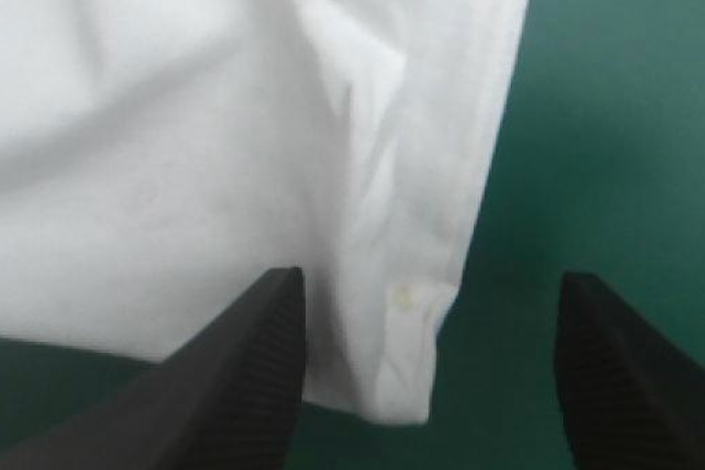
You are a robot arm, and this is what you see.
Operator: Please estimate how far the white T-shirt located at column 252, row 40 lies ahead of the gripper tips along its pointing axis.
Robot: 20 mm
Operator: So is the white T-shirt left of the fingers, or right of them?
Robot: left
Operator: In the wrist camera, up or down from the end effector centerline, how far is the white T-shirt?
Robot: up 46 mm
